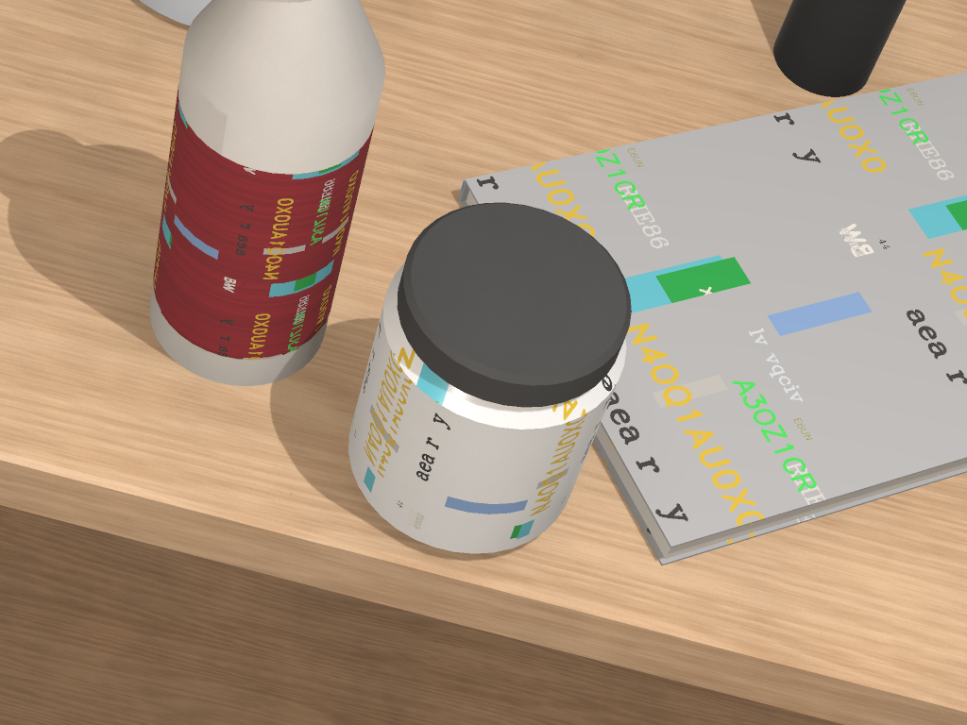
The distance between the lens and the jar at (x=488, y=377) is 63.5 cm.
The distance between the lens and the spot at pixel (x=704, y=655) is 71.5 cm.
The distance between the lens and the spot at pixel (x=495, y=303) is 65.0 cm.
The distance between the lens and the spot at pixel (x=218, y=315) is 70.4 cm.
